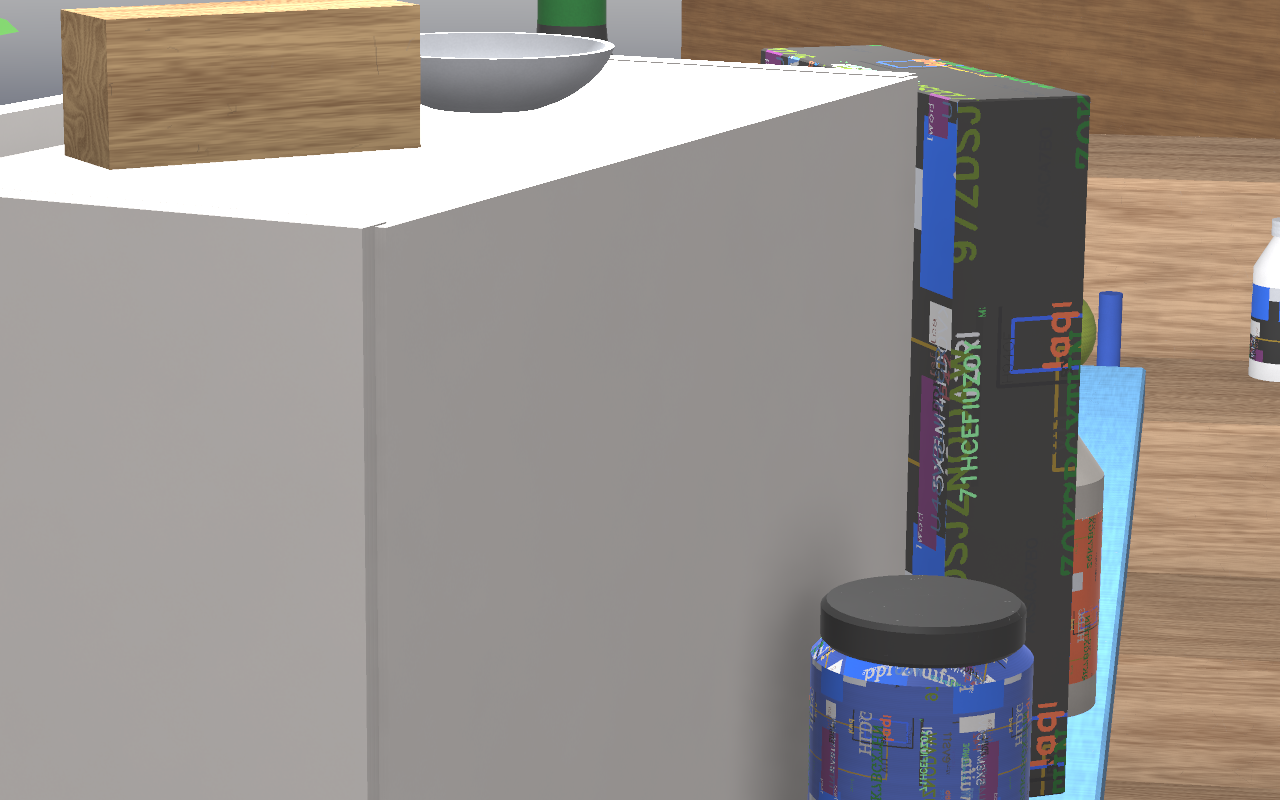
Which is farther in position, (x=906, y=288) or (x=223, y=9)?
(x=906, y=288)

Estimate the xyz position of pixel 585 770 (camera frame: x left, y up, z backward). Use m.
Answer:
(0.017, -0.117, -1.045)

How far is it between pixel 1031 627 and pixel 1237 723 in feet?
5.461

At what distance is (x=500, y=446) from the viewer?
0.970 m

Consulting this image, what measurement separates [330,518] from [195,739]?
0.084 m

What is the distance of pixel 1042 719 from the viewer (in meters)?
1.334

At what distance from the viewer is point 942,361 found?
129.4 centimetres

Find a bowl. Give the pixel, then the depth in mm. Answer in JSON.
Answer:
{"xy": [505, 75], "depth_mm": 1114}

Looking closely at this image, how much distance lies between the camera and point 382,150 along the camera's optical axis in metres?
1.044

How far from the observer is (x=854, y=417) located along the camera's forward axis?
1.230 meters

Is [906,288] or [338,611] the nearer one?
[338,611]

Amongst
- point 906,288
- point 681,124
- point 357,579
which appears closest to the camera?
point 357,579

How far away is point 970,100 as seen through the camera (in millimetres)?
1268

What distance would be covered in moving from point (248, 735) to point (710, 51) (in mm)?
6000

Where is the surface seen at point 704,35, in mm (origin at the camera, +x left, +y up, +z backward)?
(-134, 757, -6886)

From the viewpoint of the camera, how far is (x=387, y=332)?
0.902 m

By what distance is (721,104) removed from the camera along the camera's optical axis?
1167 millimetres

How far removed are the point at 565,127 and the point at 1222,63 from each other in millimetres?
4768
